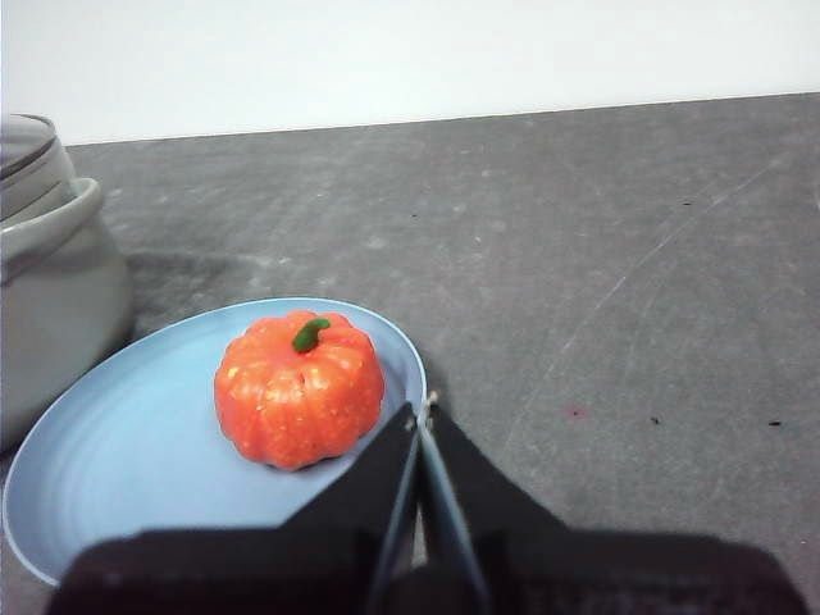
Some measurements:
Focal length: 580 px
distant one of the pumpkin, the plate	the plate
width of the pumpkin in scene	8 centimetres
